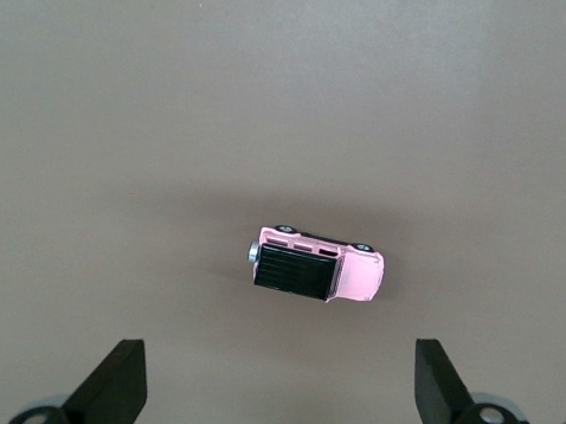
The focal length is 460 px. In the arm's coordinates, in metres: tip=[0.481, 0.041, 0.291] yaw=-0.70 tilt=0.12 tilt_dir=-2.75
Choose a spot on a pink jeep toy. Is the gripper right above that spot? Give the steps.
Pink jeep toy: pixel (304, 264)
Going straight down, the gripper lands at: (316, 180)
Offset right in the image ≈ -0.009 m
Offset up in the image ≈ -0.067 m
Image right, in the arm's axes = (cos(yaw), sin(yaw)) = (cos(-0.70), sin(-0.70)) = (0.765, -0.644)
Image up, in the arm's axes = (-sin(yaw), cos(yaw)) = (0.644, 0.765)
Move = offset right · image right + offset up · image up = -0.009 · (0.765, -0.644) + (-0.067) · (0.644, 0.765) = (-0.050, -0.045) m
Goal = tip + move = (0.481, 0.041) + (-0.050, -0.045) = (0.431, -0.004) m
Length of the move = √((-0.050)² + (-0.045)²) = 0.067 m
Lined up (within 0.02 m)? 0.067 ≥ 0.02, so no
